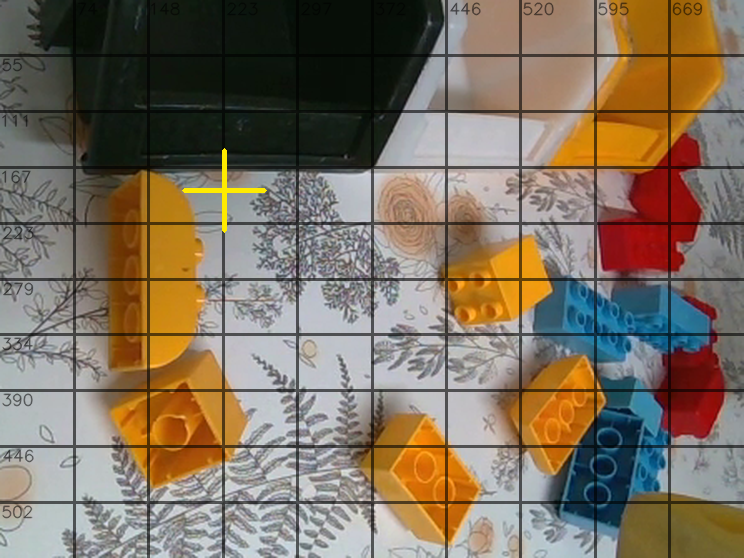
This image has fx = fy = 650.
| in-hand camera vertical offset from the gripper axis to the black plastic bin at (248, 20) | Up by 5.4 centimetres |
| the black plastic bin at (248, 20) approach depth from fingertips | 22.9 centimetres |
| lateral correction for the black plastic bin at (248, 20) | Left |
